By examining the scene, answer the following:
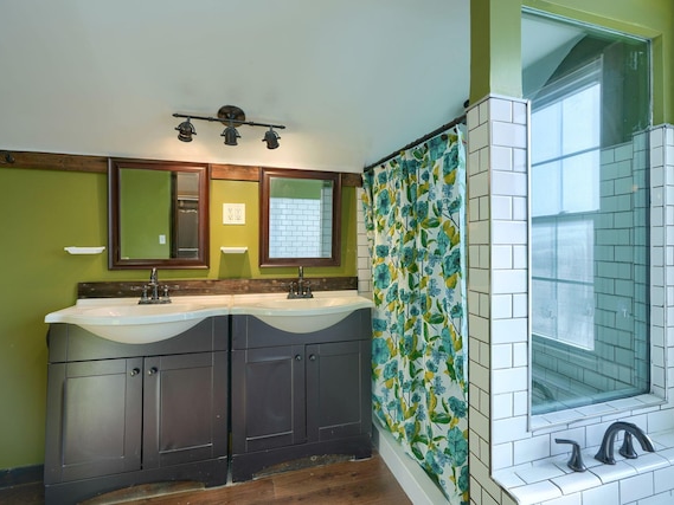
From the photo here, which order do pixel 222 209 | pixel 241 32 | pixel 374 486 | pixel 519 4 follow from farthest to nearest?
pixel 222 209, pixel 374 486, pixel 241 32, pixel 519 4

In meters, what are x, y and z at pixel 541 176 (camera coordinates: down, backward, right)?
(-0.29, -1.24, 0.77)

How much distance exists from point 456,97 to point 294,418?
2.04 m

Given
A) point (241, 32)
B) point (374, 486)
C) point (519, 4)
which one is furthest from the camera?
point (374, 486)

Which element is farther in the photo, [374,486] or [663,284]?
[374,486]

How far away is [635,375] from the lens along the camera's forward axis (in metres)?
1.29

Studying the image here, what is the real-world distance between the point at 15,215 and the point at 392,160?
2.12 meters

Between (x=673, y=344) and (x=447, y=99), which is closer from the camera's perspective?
(x=673, y=344)

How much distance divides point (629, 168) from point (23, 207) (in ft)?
9.85

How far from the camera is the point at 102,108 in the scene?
1.74 metres

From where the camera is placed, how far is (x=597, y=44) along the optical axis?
1.32m

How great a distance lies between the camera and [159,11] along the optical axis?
136cm

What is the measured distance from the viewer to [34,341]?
1950mm

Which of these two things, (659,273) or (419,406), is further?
(419,406)

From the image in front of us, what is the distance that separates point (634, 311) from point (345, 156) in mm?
1713

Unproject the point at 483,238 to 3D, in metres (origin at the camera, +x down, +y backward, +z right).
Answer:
(-0.05, -1.06, 0.47)

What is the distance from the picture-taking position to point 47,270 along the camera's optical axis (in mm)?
1977

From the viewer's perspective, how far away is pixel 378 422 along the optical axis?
6.96 feet

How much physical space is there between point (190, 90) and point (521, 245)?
1.64 meters

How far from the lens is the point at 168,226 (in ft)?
6.98

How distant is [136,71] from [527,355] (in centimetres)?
199

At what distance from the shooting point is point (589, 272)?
52.1 inches

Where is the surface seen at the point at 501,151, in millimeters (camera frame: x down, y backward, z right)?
(-317, -1039, 518)
